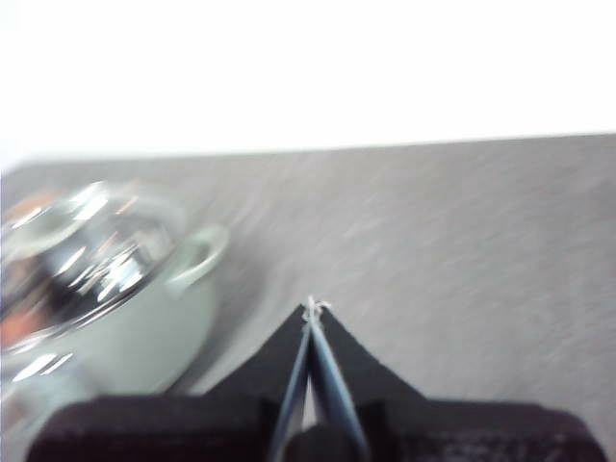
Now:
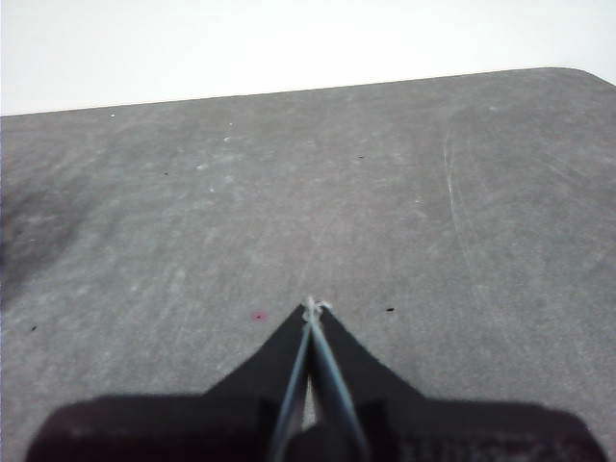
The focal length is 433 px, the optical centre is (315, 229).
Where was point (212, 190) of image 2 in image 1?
[362, 258]
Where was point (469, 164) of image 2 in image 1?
[601, 257]
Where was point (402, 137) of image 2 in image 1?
[536, 214]
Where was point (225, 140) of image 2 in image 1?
[370, 199]
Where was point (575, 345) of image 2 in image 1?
out of view
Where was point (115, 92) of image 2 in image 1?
[275, 138]
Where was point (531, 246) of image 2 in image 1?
out of view
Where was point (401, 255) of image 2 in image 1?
[529, 357]
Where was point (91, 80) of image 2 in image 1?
[257, 128]
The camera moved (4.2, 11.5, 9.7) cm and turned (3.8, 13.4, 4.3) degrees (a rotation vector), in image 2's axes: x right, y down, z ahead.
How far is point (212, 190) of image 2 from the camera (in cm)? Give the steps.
In image 1: (362, 258)
Lens distortion: small
Corrected for the turn = (362, 258) rotated by (-3.8, -13.4, -4.3) degrees = (263, 287)
Parallax in y = 287 - 190 = 97 px
Pixels from centre = 287 - 229 = 58 px
Depth = (focal length * move down - pixels from centre * move ahead) / parallax = (433 * 11.5 - 58 * 9.7) / 97 = (4979.5 - 562.6) / 97 = 4416.9 / 97 = 45.5 cm
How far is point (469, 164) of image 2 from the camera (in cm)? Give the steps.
In image 1: (601, 257)
Lens distortion: small
Corrected for the turn = (601, 257) rotated by (-3.8, -13.4, -4.3) degrees = (476, 266)
Parallax in y = 266 - 164 = 102 px
Pixels from centre = 266 - 229 = 37 px
Depth = (focal length * move down - pixels from centre * move ahead) / parallax = (433 * 11.5 - 37 * 9.7) / 102 = (4979.5 - 358.9) / 102 = 4620.6 / 102 = 45.3 cm
